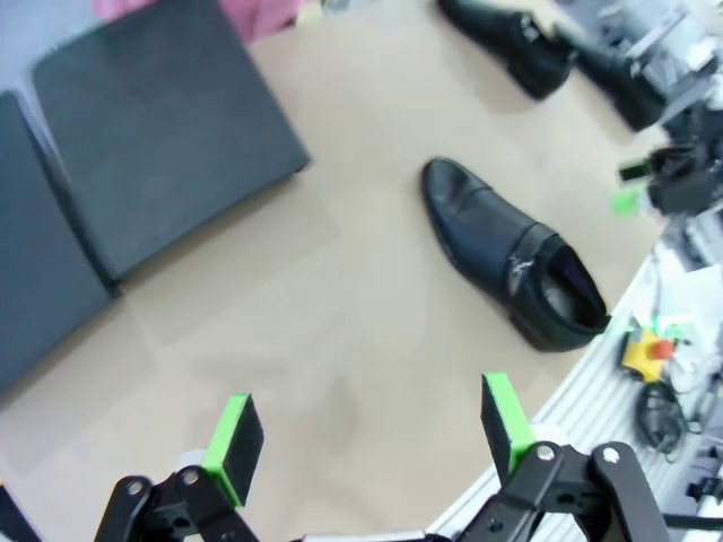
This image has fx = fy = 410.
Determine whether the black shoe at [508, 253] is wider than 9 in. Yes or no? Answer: No
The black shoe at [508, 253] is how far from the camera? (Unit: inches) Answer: The camera is 15.9 in from the black shoe at [508, 253].
